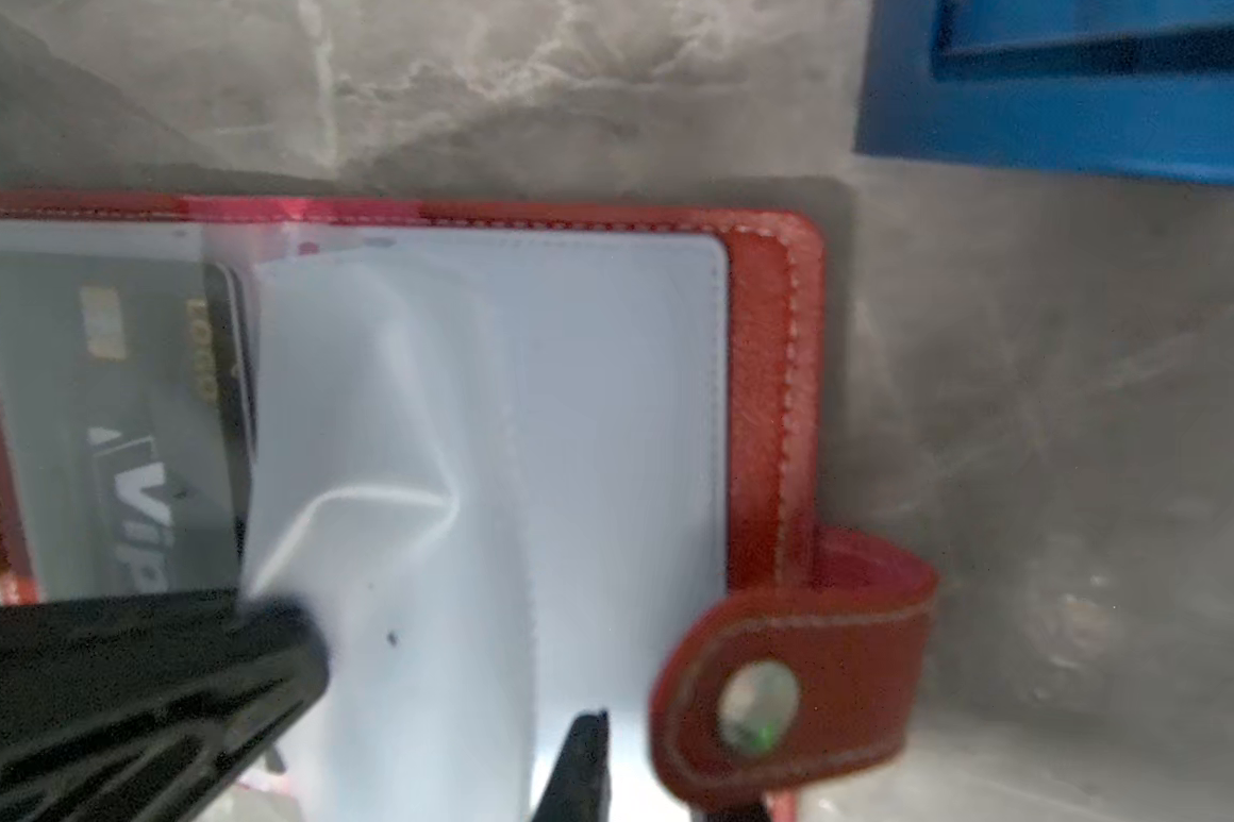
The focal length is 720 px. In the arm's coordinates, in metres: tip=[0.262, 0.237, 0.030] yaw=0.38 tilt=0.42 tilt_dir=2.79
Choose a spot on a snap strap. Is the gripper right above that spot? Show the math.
Snap strap: pixel (790, 673)
Where the gripper would land: (667, 674)
Gap right in the picture ~ 0.020 m
Gap up in the picture ~ 0.020 m
Picture right, in the arm's axes = (cos(yaw), sin(yaw)) = (cos(0.38), sin(0.38)) = (0.929, 0.371)
Picture up, in the arm's axes = (-sin(yaw), cos(yaw)) = (-0.371, 0.929)
Move = gap right * picture right + gap up * picture up = 0.020 * (0.929, 0.371) + 0.020 * (-0.371, 0.929) = (0.011, 0.026) m
New position = tip + move = (0.262, 0.237) + (0.011, 0.026) = (0.273, 0.263) m
Length of the move = sqrt(0.011**2 + 0.026**2) = 0.028 m
Lined up (within 0.02 m)? 0.028 >= 0.02, so no
